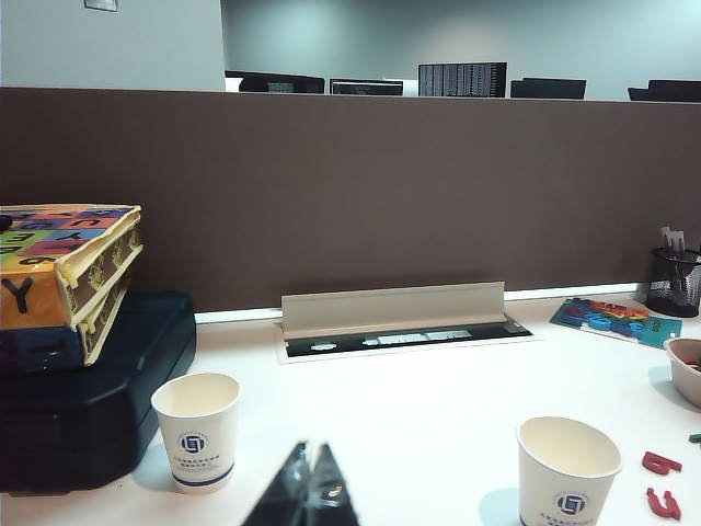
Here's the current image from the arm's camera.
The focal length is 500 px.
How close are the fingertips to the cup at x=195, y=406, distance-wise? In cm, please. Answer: 40.2 cm.
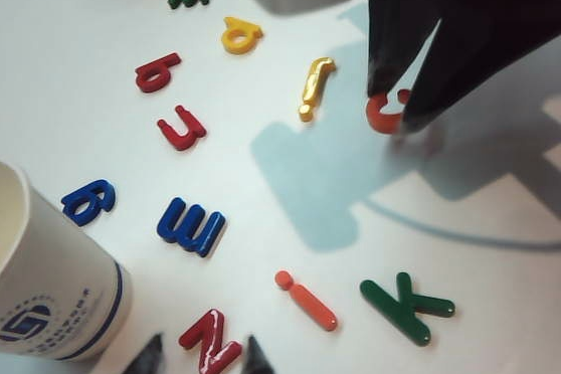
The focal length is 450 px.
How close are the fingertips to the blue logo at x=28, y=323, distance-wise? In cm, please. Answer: 10.4 cm.
